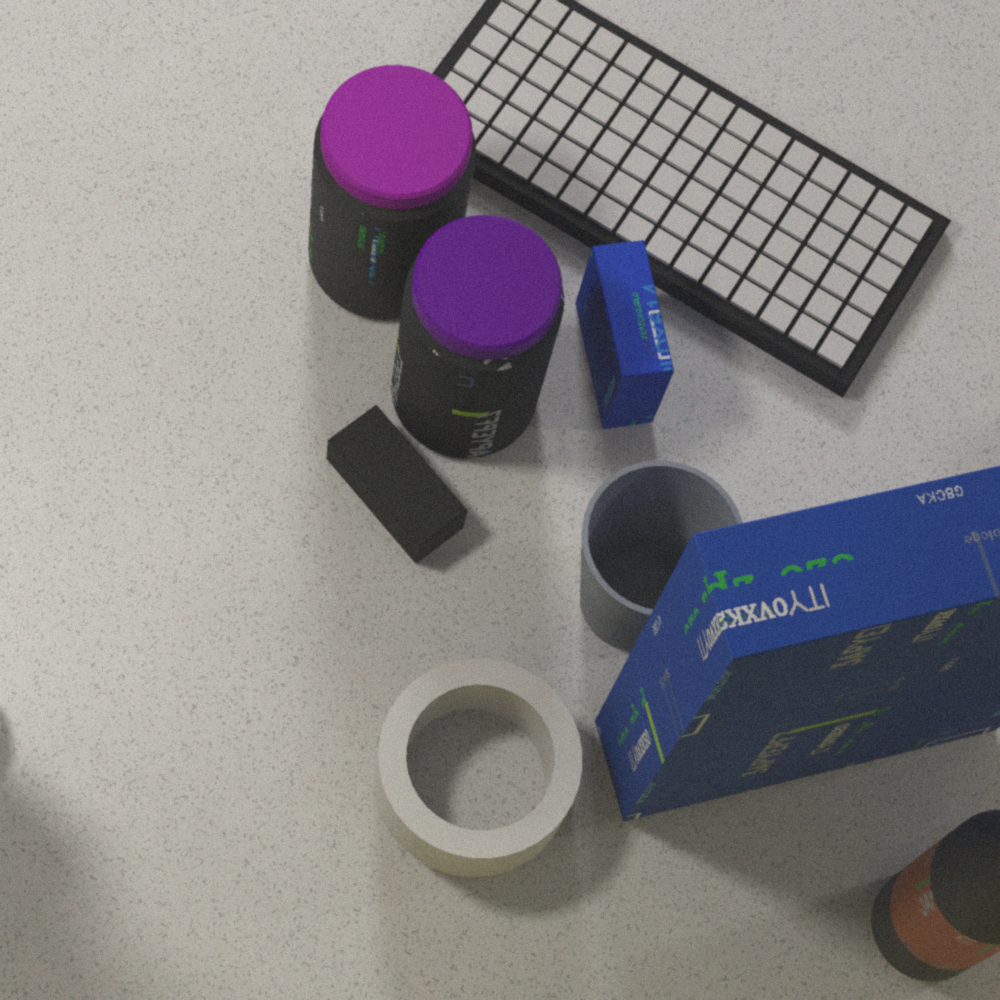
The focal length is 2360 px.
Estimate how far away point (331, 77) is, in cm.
138.0
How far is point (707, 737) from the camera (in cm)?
109.4
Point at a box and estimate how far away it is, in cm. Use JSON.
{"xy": [623, 334], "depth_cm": 125.9}
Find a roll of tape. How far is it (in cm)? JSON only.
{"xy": [502, 699], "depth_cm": 122.9}
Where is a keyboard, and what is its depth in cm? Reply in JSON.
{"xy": [689, 183], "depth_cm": 136.0}
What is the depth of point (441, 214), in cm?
122.1
